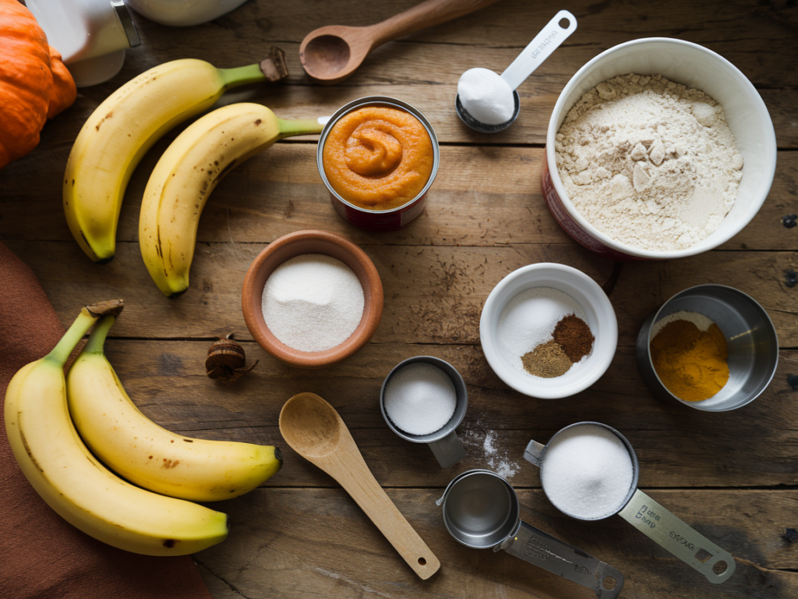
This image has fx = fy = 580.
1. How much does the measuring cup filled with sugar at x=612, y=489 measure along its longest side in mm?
179
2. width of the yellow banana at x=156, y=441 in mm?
43
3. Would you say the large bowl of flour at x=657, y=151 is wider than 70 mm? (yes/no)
yes
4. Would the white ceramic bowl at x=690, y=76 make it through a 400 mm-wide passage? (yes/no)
yes
